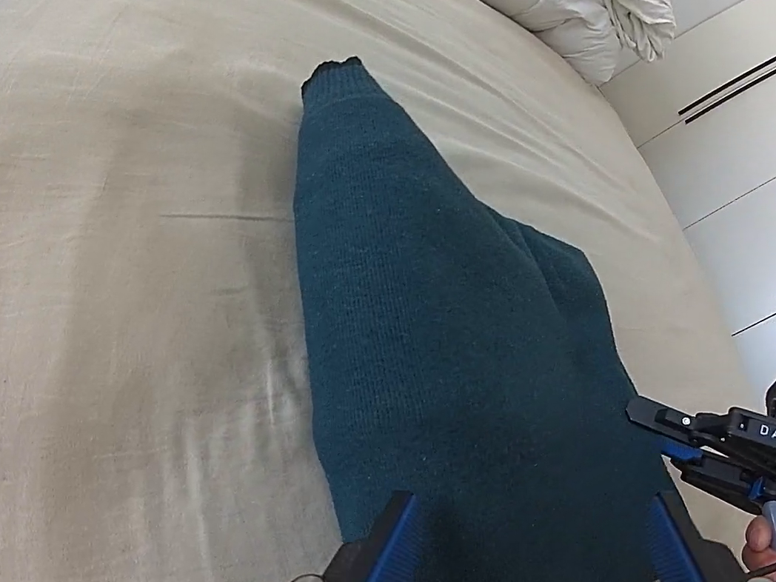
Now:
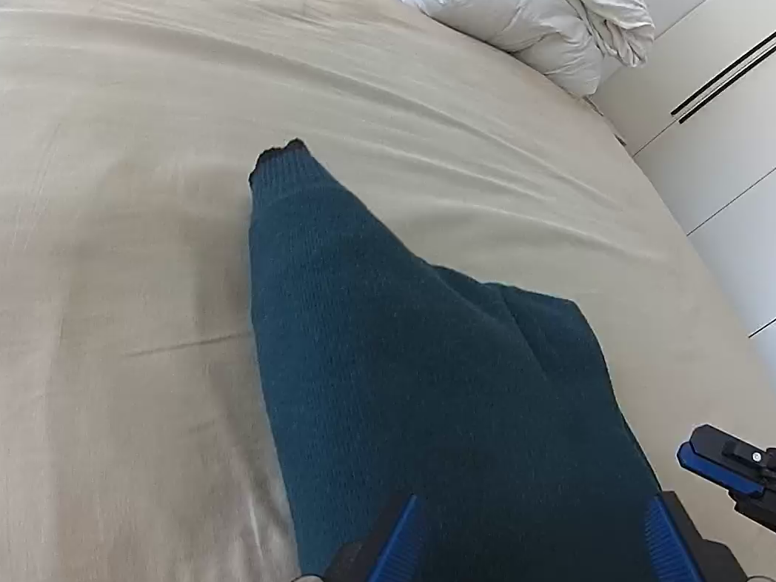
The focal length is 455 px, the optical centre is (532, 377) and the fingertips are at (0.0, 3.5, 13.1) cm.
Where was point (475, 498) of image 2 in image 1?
[491, 385]
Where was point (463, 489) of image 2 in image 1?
[482, 374]
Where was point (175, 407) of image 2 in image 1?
[206, 269]
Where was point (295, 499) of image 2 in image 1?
[313, 370]
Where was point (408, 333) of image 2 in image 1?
[447, 228]
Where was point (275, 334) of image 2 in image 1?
[322, 211]
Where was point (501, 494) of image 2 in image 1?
[515, 387]
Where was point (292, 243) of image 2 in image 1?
[350, 135]
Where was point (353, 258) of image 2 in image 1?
[405, 157]
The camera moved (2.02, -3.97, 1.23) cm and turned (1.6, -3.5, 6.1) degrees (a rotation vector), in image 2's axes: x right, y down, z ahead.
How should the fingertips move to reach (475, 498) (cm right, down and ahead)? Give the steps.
In image 1: (491, 385)
Lens distortion: small
Without the rotation = (491, 385) rotated by (-1.6, 3.5, -6.1) degrees = (521, 400)
Disparity in y = 400 - 498 = -98 px
Pixels from centre = 400 - 377 = 23 px
Depth = (focal length * move down - pixels from centre * move ahead) / disparity = (455 * (-3.97) - 23 * 1.23) / (-98) = (-1806.35 - 28.29) / (-98) = -1834.64 / (-98) = 18.7 cm
Right of the camera: about -2.5 cm
Down from the camera: about 5.2 cm
Offset = (right, down, depth) - fingertips = (-2.5, 5.2, 18.7) - (0.0, 3.5, 13.1) = (-2.5, 1.7, 5.6) cm
Between the fingers? no
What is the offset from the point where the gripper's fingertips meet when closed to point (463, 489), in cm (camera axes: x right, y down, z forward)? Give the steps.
In image 1: (482, 374)
Lens distortion: small
Without the rotation = (482, 374) rotated by (-1.6, 3.5, -6.1) degrees = (511, 391)
Disparity in y = 391 - 489 = -98 px
Pixels from centre = 391 - 377 = 14 px
Depth = (focal length * move down - pixels from centre * move ahead) / disparity = (455 * (-3.97) - 14 * 1.23) / (-98) = (-1806.35 - 17.22) / (-98) = -1823.57 / (-98) = 18.6 cm
Right of the camera: about -3.0 cm
Down from the camera: about 4.8 cm
Offset = (right, down, depth) - fingertips = (-3.0, 4.8, 18.6) - (0.0, 3.5, 13.1) = (-3.0, 1.3, 5.5) cm
Between the fingers? no
